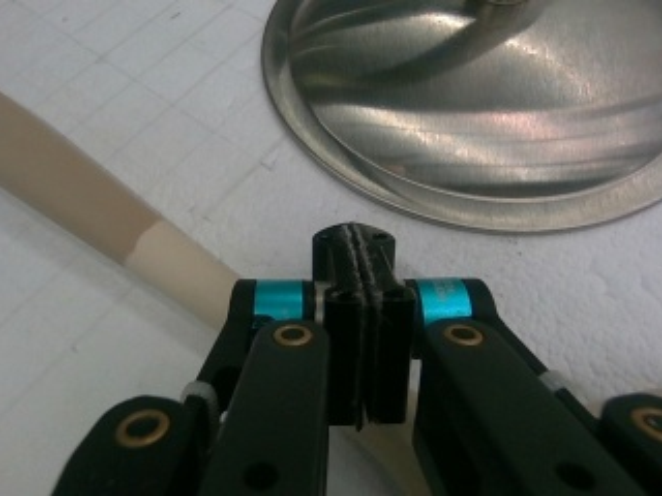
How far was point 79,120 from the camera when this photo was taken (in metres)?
0.143

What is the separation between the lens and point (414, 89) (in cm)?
13.7

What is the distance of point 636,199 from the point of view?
12.1cm

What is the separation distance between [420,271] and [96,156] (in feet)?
0.342

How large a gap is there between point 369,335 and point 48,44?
16.8 cm

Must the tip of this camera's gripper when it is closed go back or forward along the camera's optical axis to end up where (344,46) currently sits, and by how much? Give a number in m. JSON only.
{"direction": "forward", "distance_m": 0.036}

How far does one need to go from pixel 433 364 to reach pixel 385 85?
98 millimetres

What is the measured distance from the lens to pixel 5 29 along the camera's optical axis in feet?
0.542

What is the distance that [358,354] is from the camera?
2.90 inches

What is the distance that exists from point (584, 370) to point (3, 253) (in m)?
0.154

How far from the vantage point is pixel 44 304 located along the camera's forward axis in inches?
4.49

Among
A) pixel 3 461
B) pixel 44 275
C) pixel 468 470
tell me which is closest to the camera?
pixel 468 470

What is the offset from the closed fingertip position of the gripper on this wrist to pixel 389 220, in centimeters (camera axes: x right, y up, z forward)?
(1.4, 1.4, 1.1)

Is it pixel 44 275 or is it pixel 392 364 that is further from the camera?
pixel 44 275

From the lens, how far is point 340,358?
0.074 meters

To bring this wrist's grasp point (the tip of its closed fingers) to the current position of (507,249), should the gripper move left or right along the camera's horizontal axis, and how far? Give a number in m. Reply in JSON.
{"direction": "right", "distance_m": 0.044}

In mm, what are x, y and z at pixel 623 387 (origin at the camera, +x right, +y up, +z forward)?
(65, -31, 104)

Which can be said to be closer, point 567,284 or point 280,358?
point 280,358

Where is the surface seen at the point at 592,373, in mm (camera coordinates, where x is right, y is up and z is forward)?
(59, -28, 105)

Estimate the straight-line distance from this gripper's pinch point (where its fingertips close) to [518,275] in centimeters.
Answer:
4.6

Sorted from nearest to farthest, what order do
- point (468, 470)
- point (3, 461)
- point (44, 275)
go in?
point (468, 470) < point (3, 461) < point (44, 275)

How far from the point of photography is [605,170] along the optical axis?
0.401 feet

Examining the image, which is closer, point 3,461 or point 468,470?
point 468,470

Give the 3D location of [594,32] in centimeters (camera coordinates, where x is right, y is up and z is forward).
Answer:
(8.0, 6.6, 14.2)

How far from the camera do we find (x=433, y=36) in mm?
144

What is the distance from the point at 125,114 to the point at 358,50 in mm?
79

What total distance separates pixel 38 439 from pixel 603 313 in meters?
0.136
